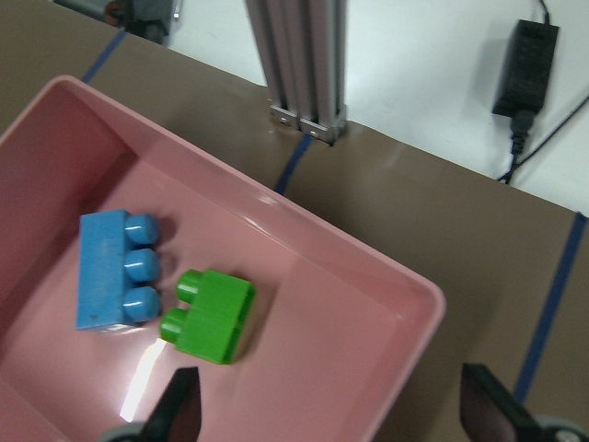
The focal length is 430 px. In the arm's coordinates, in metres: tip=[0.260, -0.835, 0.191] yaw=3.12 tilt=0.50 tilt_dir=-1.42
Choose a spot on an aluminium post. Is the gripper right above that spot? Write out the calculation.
Aluminium post: at (300, 64)
Spot straight below the gripper: (336, 384)
Offset right in the picture ≈ -0.012 m
Offset up in the picture ≈ 0.208 m
Picture right, in the arm's axes = (cos(yaw), sin(yaw)) = (cos(3.12), sin(3.12)) = (-1.000, 0.022)
Picture up, in the arm's axes = (-sin(yaw), cos(yaw)) = (-0.022, -1.000)
Move = offset right * picture right + offset up * picture up = -0.012 * (-1.000, 0.022) + 0.208 * (-0.022, -1.000) = (0.007, -0.208) m
Target = tip + move = (0.260, -0.835) + (0.007, -0.208) = (0.267, -1.043) m
Length of the move = sqrt(0.007^2 + (-0.208)^2) = 0.208 m
Lined up (within 0.02 m)? 0.208 >= 0.02, so no
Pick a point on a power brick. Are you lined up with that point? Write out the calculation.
Power brick: at (524, 54)
Spot straight below the gripper: (336, 384)
Offset right in the picture ≈ 0.208 m
Offset up in the picture ≈ 0.314 m
Picture right, in the arm's axes = (cos(yaw), sin(yaw)) = (cos(3.12), sin(3.12)) = (-1.000, 0.022)
Picture up, in the arm's axes = (-sin(yaw), cos(yaw)) = (-0.022, -1.000)
Move = offset right * picture right + offset up * picture up = 0.208 * (-1.000, 0.022) + 0.314 * (-0.022, -1.000) = (-0.215, -0.309) m
Target = tip + move = (0.260, -0.835) + (-0.215, -0.309) = (0.045, -1.144) m
Length of the move = sqrt((-0.215)^2 + (-0.309)^2) = 0.376 m
Lined up (within 0.02 m)? 0.376 >= 0.02, so no
